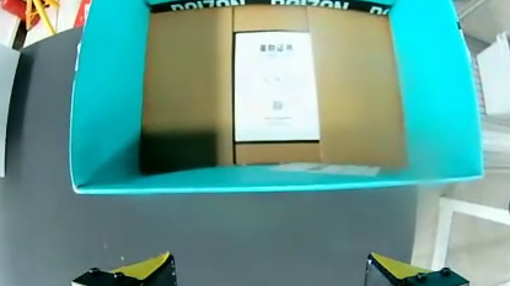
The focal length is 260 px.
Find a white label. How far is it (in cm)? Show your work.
Location: (275, 97)
Edges: (235, 87), (315, 86)
Size in the image = √((315 - 235)² + (87 - 86)²) = 80 px
Physical size ≈ 11.1 cm
Depth = focal length × physical size / size in the image = 260 × 11.1 / 80 = 36.1 cm
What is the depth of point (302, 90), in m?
0.346
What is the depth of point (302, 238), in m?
0.351
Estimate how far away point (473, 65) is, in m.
1.002
